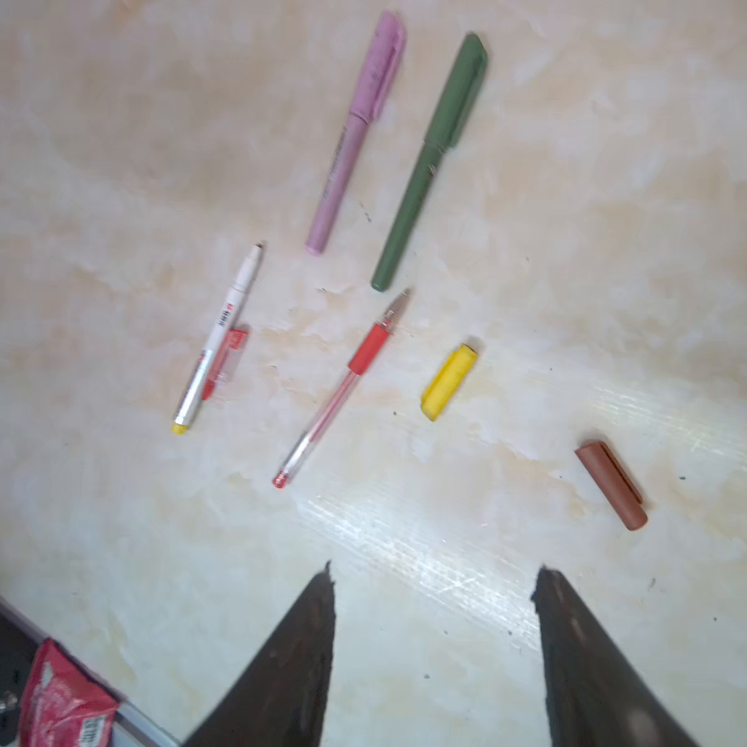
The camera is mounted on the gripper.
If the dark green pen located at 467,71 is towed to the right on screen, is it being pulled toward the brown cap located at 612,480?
yes
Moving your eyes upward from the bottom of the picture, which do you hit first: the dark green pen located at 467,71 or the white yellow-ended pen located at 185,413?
the white yellow-ended pen
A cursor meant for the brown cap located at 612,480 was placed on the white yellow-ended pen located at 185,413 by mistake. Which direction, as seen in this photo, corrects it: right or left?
right
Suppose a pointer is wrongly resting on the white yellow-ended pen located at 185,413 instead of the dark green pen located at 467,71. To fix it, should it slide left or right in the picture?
right
